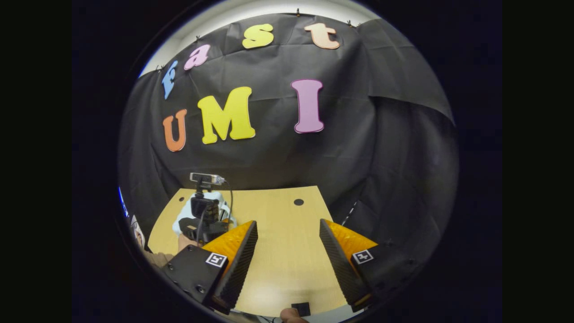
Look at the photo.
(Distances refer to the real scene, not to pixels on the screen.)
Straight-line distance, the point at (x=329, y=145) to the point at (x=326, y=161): 0.121 metres.
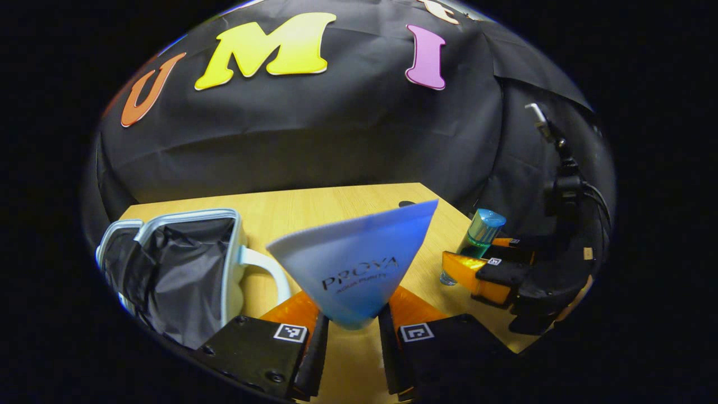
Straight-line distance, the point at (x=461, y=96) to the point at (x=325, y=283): 0.664 metres.
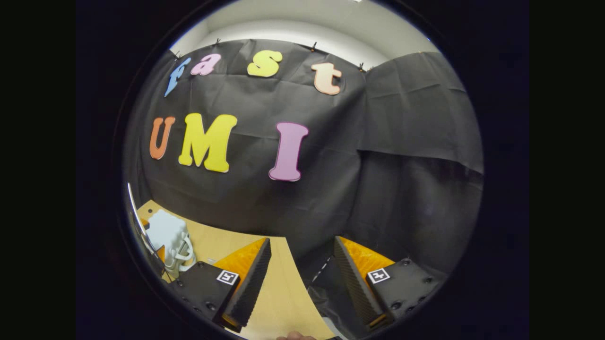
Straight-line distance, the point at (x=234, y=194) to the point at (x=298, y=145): 0.444 metres.
